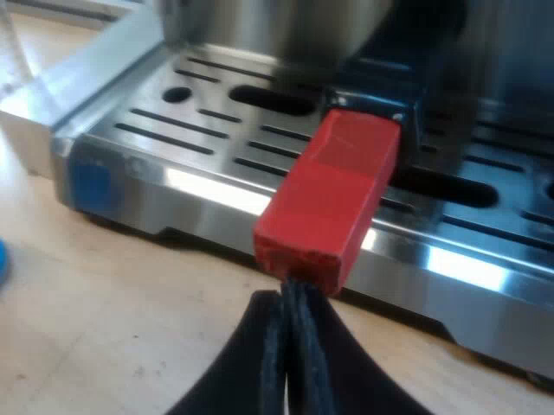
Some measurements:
Q1. Estimate how far from the lens the spot at pixel column 472, row 384 is. Measure in cm.
A1. 24.6

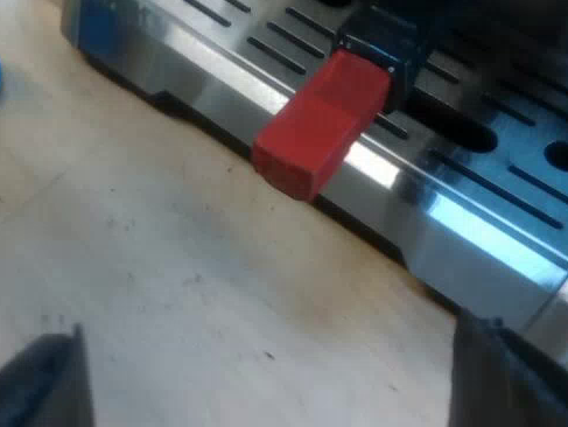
Q2. Estimate how far from the lens the spot at pixel column 165, row 422 is. Measure in cm.
A2. 30.2

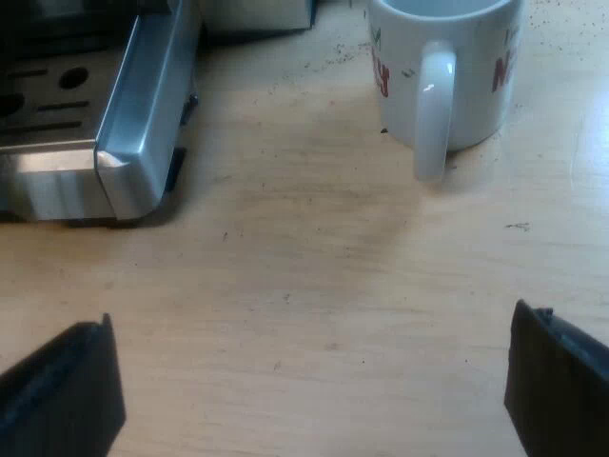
Q3. Estimate how far from the lens the spot at pixel column 486, row 382 is. Measure in cm.
A3. 27.2

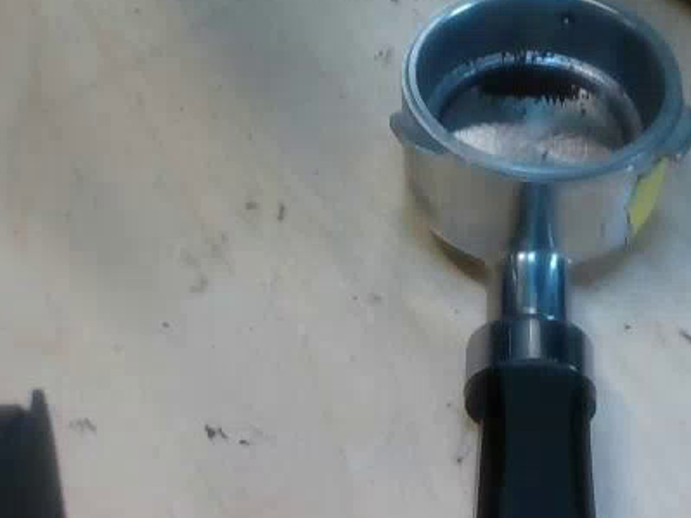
Q4. Estimate how far from the lens the spot at pixel column 123, row 207 is. Measure in cm.
A4. 25.0

